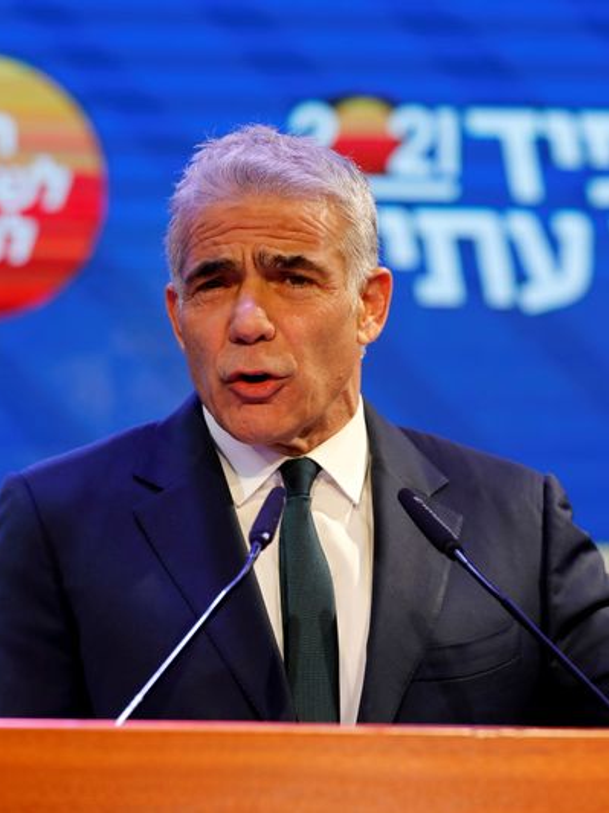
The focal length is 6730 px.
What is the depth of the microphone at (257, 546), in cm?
467.8
